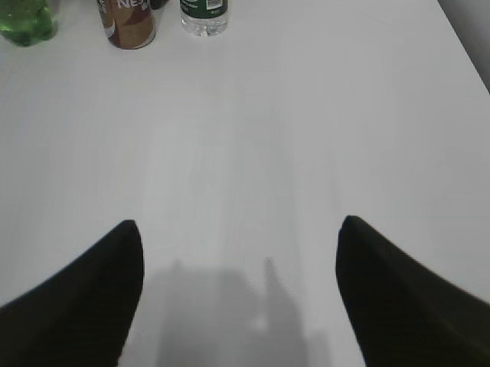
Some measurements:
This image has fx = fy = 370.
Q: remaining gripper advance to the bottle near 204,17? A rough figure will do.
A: roughly 28 cm
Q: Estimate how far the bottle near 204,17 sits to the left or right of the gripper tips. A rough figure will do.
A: left: 3 cm
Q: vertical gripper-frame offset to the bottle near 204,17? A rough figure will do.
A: up: 6 cm
